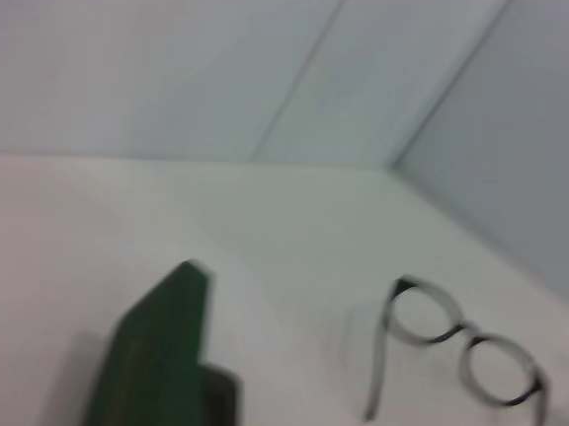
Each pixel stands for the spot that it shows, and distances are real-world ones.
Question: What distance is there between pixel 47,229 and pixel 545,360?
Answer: Between pixel 47,229 and pixel 545,360, the distance is 52.3cm.

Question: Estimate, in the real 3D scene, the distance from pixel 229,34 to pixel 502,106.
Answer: The distance from pixel 229,34 to pixel 502,106 is 52.5cm.

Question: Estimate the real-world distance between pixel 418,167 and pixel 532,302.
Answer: The vector from pixel 418,167 to pixel 532,302 has a length of 28.7cm.

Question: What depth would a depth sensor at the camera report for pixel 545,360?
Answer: Along the camera's viewing axis, pixel 545,360 is 65.0cm out.

